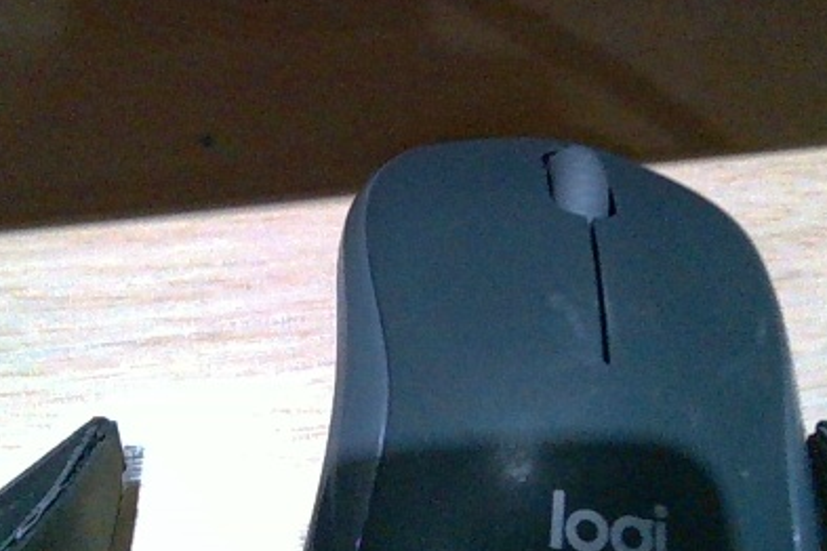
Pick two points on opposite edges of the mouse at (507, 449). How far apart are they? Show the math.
Real span ≈ 5.4 cm
Endpoints: (327, 449), (804, 449)
Span in the image = 804 - 327 = 477 px
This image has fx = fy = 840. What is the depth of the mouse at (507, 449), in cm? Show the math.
Distance from the camera = focal length * real span / span in the image = 840 * 5.4 / 477 = 9.5 cm
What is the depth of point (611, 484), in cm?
8.8
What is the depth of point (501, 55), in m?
0.150
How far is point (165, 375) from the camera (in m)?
0.114
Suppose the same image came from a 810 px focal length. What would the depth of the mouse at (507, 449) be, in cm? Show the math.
Distance from the camera = focal length * real span / span in the image = 810 * 5.4 / 477 = 9.2 cm
